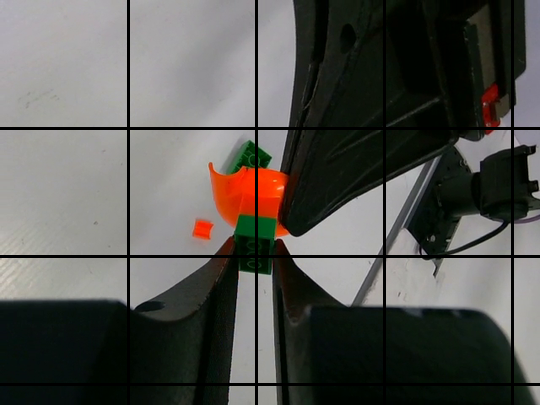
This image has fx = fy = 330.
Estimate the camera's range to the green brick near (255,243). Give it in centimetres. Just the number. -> 13.4
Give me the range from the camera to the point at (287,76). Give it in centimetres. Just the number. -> 41.1
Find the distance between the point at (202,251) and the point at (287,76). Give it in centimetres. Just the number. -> 24.0
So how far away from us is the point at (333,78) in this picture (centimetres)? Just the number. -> 11.3
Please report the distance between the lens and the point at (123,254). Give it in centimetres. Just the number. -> 28.9
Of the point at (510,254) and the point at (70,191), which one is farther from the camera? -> point at (510,254)
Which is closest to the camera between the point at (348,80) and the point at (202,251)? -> point at (348,80)
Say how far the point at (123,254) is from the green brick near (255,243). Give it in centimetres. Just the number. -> 20.0
